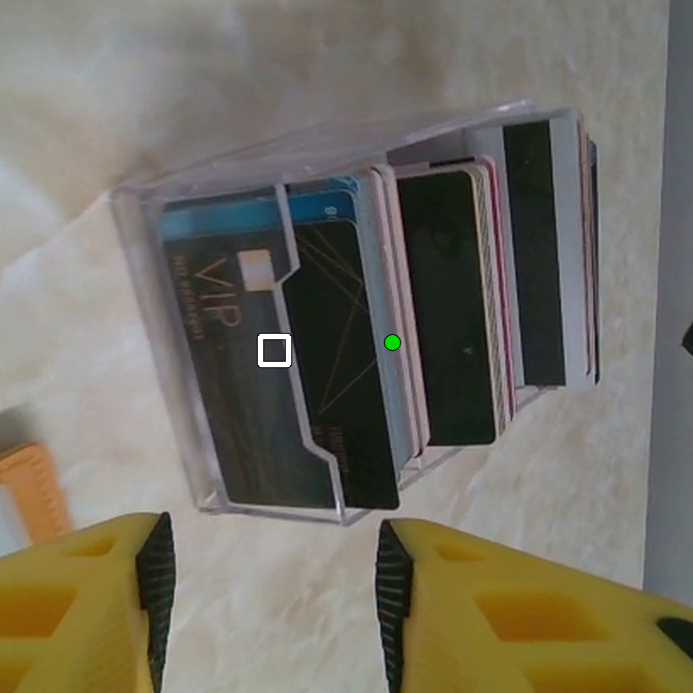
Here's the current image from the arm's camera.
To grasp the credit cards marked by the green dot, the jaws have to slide right.
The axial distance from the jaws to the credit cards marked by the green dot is 9 centimeters.
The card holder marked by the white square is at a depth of 18 centimeters.
